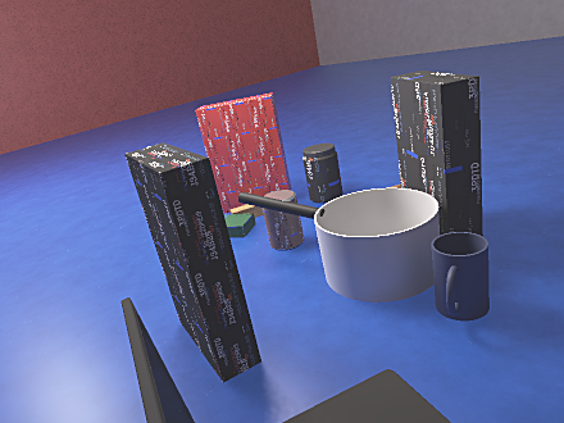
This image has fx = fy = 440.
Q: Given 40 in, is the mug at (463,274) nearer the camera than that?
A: yep
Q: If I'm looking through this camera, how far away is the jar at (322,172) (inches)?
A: Roughly 42.8 in from the viewpoint.
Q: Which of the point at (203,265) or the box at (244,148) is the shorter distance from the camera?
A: The point at (203,265) sits closer.
